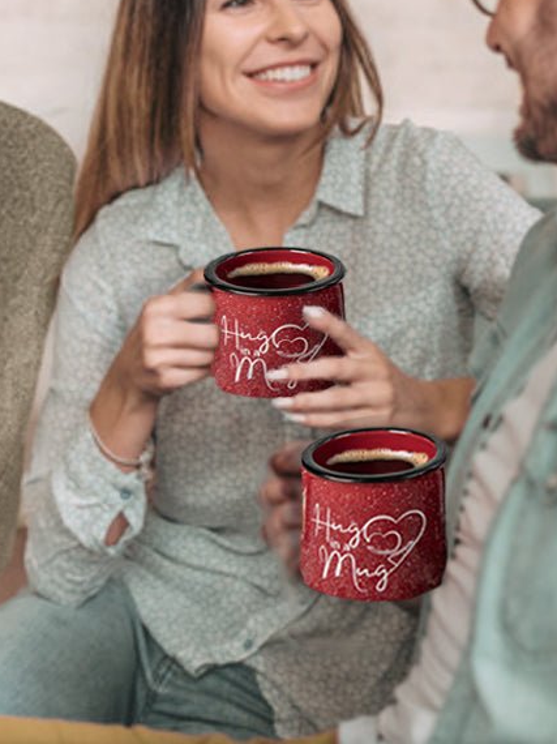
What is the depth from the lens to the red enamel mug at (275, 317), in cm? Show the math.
Opposite edges: (274, 247), (274, 399)
Physical span across the view ≈ 11.3 cm
Span in pixels = 399 − 247 = 152 px
Focal length ≈ 1610 px
Depth = focal length × physical span ÷ span in pixels = 1610 × 11.3 ÷ 152 = 119.7 cm
